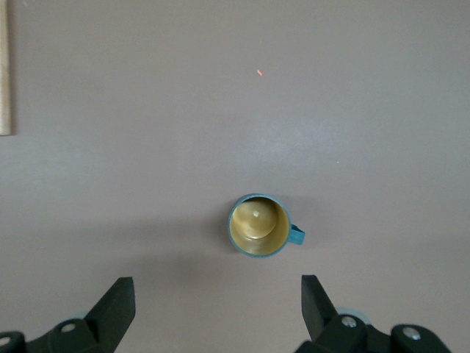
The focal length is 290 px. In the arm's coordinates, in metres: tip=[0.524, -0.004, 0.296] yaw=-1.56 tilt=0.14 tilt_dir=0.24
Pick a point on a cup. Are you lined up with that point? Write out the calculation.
Cup: at (261, 228)
Where the gripper would land: (234, 218)
Offset right in the picture ≈ 0.044 m
Offset up in the picture ≈ -0.016 m
Picture right, in the arm's axes = (cos(yaw), sin(yaw)) = (cos(-1.56), sin(-1.56)) = (0.011, -1.000)
Picture up, in the arm's axes = (-sin(yaw), cos(yaw)) = (1.000, 0.011)
Move = offset right * picture right + offset up * picture up = 0.044 * (0.011, -1.000) + (-0.016) * (1.000, 0.011) = (-0.016, -0.044) m
Goal = tip + move = (0.524, -0.004) + (-0.016, -0.044) = (0.508, -0.048) m
Distance to move = sqrt((-0.016)^2 + (-0.044)^2) = 0.047 m
Lined up (within 0.02 m)? 0.047 >= 0.02, so no
